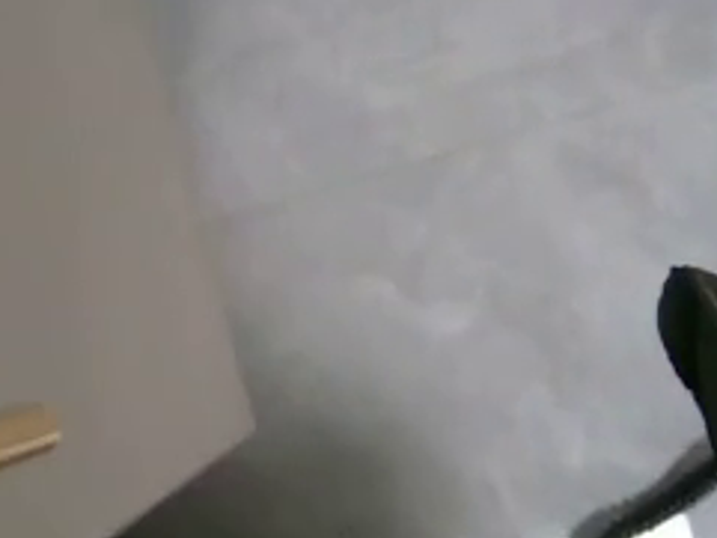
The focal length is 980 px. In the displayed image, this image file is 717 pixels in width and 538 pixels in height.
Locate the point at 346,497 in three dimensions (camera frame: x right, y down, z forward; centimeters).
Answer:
(-1.1, 17.1, 72.4)

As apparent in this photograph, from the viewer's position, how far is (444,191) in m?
0.74

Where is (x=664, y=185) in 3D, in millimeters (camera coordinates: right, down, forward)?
(214, -58, 728)

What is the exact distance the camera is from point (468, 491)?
720 mm

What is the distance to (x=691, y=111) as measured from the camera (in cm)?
73.2

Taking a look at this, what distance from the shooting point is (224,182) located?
2.452 ft

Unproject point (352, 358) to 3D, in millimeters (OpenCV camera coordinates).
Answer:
(-7, 67, 731)

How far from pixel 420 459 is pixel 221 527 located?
159 mm

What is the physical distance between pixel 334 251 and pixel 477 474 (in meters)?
0.20

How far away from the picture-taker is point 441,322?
729mm

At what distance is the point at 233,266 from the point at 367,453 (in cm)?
17.4

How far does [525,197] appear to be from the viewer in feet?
2.40

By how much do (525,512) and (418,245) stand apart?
209mm

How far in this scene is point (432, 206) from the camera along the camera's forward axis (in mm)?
736

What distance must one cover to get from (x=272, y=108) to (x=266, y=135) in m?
0.02

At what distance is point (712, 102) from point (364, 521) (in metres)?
0.39

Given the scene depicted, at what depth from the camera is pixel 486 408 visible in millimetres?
723

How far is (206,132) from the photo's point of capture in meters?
0.75
